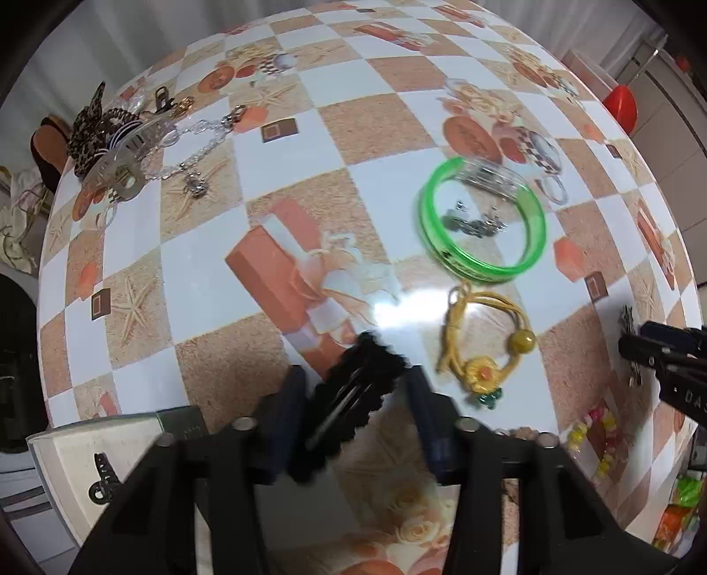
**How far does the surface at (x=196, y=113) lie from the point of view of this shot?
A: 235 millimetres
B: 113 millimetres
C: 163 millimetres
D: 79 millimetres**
C

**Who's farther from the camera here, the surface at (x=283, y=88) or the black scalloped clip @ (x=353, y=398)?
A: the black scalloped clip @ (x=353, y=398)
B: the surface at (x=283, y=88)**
B

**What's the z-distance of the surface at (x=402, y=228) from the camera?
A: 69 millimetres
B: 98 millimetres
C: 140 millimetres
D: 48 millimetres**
C

